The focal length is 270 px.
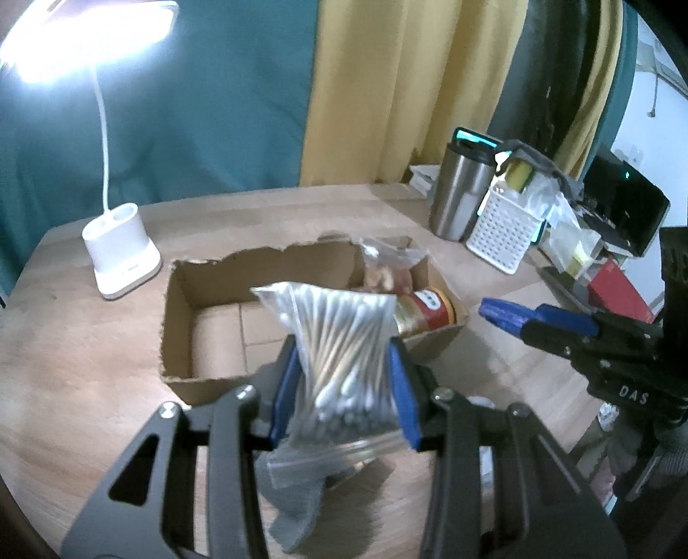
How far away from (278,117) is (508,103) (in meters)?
0.832

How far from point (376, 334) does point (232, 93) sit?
1.330 ft

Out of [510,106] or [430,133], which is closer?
[430,133]

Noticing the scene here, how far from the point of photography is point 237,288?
251 millimetres

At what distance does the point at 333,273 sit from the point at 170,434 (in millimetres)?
238

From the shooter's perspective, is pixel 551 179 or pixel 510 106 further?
pixel 510 106

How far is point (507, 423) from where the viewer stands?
60 mm

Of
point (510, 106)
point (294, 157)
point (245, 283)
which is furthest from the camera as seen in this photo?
point (510, 106)

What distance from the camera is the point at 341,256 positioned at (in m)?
0.270

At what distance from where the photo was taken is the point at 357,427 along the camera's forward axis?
0.097 m

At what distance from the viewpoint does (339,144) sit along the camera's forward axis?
434 mm

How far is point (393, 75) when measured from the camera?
348 millimetres

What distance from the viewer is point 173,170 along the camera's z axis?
0.359 metres

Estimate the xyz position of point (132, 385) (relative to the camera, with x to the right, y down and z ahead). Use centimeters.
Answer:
(-19.8, 10.4, 17.3)

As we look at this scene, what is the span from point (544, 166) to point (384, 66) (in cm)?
29.7

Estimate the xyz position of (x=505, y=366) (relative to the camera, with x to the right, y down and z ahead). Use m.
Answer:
(0.195, 0.107, 0.254)

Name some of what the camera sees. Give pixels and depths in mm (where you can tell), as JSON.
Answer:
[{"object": "clear snack bag", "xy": [387, 267]}, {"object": "white desk lamp", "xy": [123, 254], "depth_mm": 249}, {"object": "open cardboard box", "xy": [207, 327], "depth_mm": 235}]

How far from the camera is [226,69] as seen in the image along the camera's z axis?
0.272 meters
